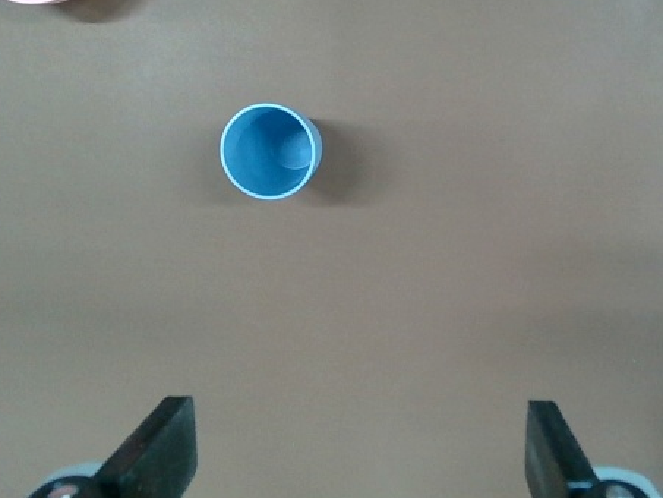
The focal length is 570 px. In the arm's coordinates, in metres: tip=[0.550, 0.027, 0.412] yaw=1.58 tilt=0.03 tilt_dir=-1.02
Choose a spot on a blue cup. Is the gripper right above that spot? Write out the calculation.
Blue cup: at (271, 147)
Where the gripper would land: (399, 214)
Gap right in the picture ≈ -0.125 m
Gap up in the picture ≈ 0.069 m
Picture right, in the arm's axes = (cos(yaw), sin(yaw)) = (cos(1.58), sin(1.58)) = (-0.009, 1.000)
Picture up, in the arm's axes = (-sin(yaw), cos(yaw)) = (-1.000, -0.009)
Move = gap right × picture right + gap up × picture up = -0.125 × (-0.009, 1.000) + 0.069 × (-1.000, -0.009) = (-0.068, -0.126) m
Target = tip + move = (0.550, 0.027) + (-0.068, -0.126) = (0.482, -0.099) m
Length of the move = √((-0.068)² + (-0.126)²) = 0.143 m
Lined up (within 0.02 m)? 0.143 ≥ 0.02, so no
